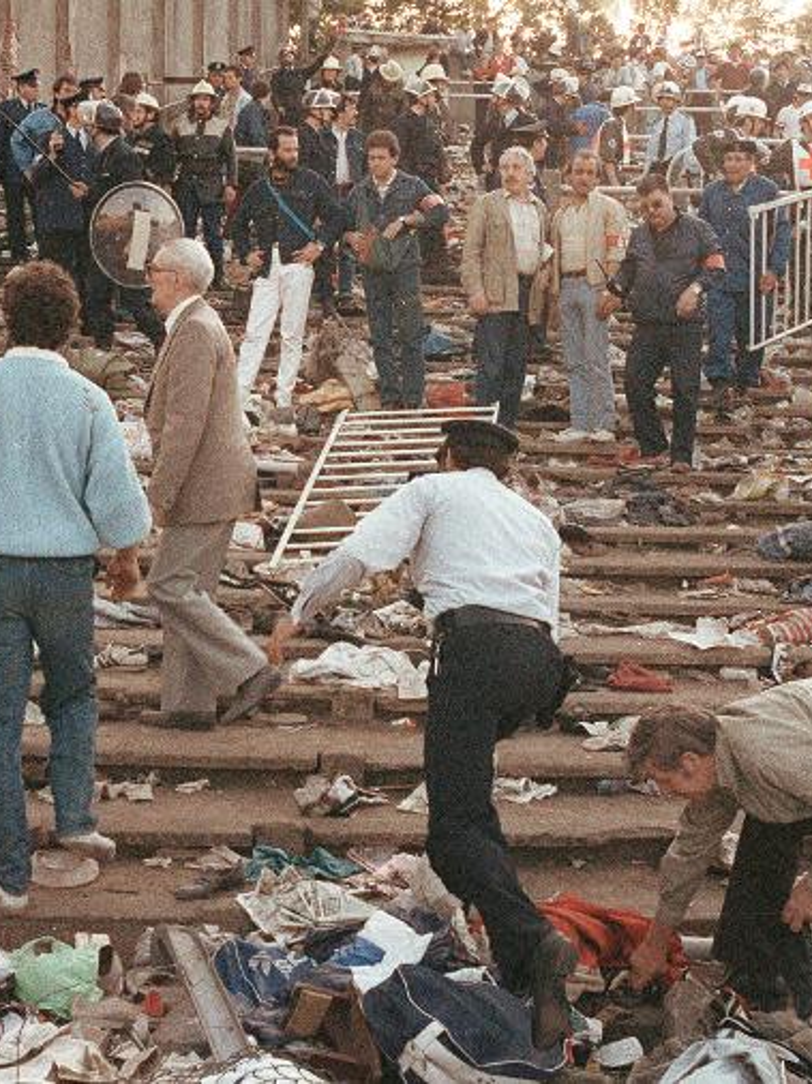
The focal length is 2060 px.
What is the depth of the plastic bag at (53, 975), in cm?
652.0
